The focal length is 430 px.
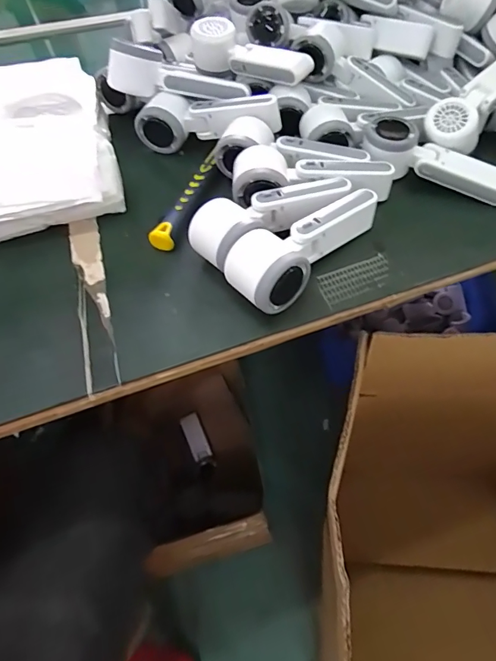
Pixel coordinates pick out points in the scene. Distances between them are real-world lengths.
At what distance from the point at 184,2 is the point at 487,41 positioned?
44.6 cm

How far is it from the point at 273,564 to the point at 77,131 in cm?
88.4

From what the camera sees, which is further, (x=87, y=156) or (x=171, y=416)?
(x=171, y=416)

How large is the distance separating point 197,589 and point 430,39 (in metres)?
1.041

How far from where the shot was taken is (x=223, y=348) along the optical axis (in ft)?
1.227

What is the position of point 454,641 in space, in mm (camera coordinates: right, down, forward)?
(368, 529, 822)

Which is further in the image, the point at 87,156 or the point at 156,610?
the point at 156,610

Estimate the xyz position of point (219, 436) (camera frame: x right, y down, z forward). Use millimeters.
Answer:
(-57, 225, 1055)

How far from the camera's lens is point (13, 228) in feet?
1.447

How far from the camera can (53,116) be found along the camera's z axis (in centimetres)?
47.9

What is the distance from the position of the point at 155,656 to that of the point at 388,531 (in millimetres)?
474

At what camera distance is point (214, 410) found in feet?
3.518

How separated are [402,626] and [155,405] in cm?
63.7

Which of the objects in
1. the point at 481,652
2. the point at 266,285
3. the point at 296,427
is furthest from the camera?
the point at 296,427

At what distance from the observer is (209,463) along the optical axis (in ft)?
3.302

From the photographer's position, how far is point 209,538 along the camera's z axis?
31.51 inches

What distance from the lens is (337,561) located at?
1.376 feet

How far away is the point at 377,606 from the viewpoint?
35.05 inches

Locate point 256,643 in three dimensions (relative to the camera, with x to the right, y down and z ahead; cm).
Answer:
(2.6, 57.0, 92.4)

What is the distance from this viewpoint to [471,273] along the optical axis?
15.62 inches

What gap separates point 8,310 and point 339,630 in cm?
39.0

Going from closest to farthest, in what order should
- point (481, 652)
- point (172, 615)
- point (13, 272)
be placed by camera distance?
1. point (13, 272)
2. point (481, 652)
3. point (172, 615)

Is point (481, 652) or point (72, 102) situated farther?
point (481, 652)
